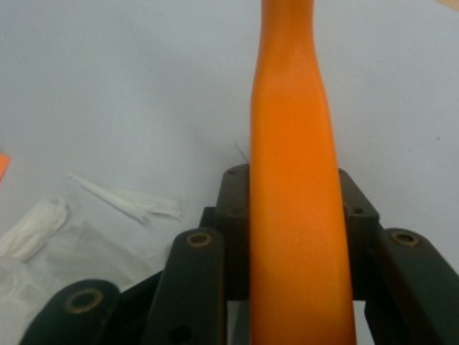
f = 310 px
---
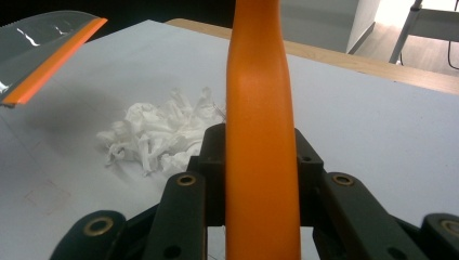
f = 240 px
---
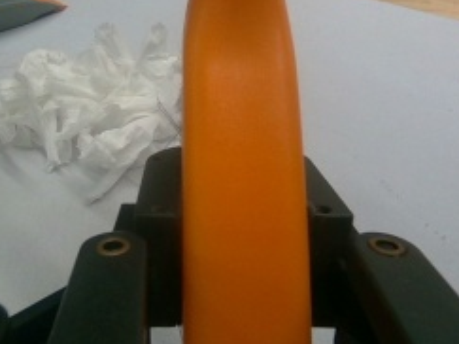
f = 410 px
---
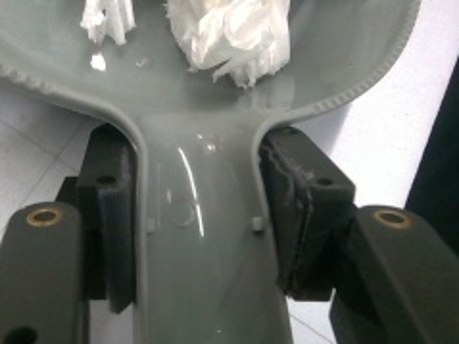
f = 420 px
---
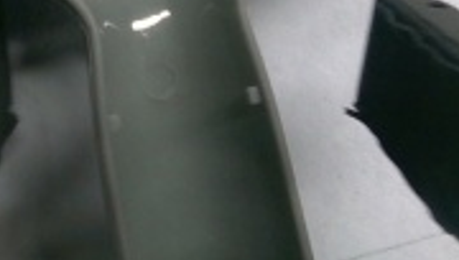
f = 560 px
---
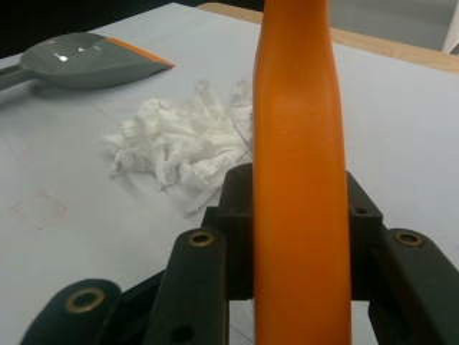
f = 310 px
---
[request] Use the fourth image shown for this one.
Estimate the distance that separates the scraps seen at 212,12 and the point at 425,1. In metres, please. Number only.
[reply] 0.125
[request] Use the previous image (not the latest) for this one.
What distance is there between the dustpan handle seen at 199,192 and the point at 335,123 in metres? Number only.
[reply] 0.049
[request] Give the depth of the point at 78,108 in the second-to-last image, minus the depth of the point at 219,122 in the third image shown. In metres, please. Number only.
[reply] 0.036
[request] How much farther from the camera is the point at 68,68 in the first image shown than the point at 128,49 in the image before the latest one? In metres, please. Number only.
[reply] 0.098
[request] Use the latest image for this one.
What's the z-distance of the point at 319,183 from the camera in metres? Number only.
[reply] 0.068
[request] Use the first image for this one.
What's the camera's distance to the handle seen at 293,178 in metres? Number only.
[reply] 0.078
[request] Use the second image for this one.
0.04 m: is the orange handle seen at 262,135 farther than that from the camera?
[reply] yes
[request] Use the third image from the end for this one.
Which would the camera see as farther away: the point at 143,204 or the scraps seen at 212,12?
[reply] scraps seen at 212,12
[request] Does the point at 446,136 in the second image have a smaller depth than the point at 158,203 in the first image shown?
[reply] no
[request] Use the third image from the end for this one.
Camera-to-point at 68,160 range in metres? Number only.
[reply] 0.110
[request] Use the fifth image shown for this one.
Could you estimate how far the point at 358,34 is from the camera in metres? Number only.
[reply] 0.133
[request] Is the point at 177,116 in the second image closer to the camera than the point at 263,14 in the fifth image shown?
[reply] no
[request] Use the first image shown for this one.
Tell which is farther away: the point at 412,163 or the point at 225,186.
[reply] point at 412,163
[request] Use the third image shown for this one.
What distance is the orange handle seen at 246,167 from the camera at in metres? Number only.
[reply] 0.073
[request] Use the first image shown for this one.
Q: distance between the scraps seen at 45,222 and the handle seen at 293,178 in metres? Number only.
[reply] 0.130
